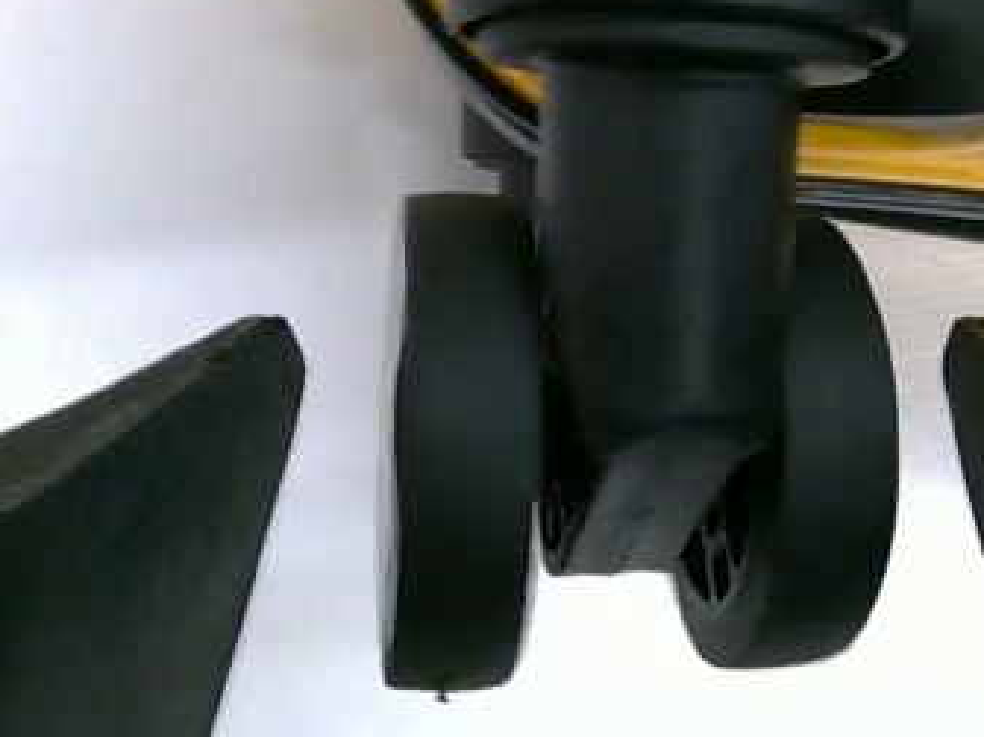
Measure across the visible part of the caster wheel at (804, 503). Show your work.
True size ≈ 4.2 cm
Opposite edges: (747, 667), (875, 307)
Size in pixels = sqrt((875 - 747)^2 + (667 - 307)^2) = 382 px
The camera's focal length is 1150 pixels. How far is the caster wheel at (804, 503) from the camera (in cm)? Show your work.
Depth = focal length * true size / size in pixels = 1150 * 4.2 / 382 = 12.6 cm
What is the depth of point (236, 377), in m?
0.127
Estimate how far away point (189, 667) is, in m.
0.115
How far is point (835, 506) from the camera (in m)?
0.118
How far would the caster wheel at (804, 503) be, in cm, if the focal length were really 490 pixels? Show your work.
Depth = focal length * true size / size in pixels = 490 * 4.2 / 382 = 5.4 cm
